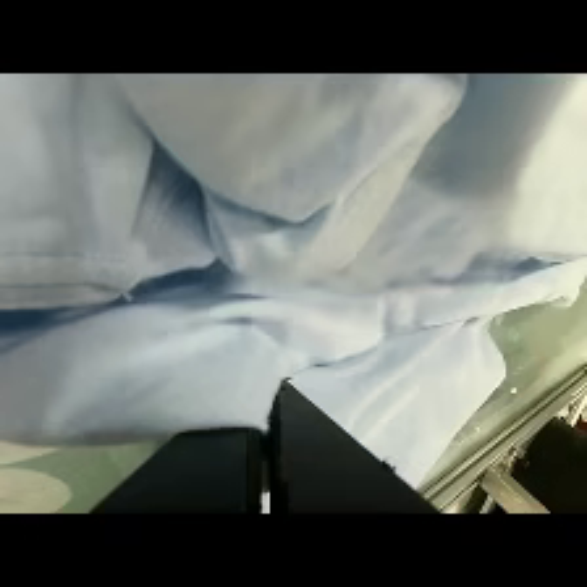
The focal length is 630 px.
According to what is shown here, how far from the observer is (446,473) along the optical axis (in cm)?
45.2

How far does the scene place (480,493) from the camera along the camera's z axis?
534 mm

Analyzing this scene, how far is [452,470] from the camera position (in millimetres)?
458

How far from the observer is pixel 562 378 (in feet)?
1.899

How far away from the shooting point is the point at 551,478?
51.6 centimetres

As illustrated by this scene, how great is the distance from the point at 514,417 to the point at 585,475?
6.9 centimetres

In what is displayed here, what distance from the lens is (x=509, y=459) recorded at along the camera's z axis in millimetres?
528

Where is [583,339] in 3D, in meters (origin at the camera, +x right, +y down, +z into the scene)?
(0.276, 0.032, 0.562)

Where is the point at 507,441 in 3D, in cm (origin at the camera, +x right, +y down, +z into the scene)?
(19.2, 11.3, 51.7)

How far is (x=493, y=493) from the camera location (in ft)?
1.666

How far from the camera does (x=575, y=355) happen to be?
0.571 meters

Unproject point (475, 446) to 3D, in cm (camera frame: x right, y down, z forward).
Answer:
(15.2, 10.8, 47.3)

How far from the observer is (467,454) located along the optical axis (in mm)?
468
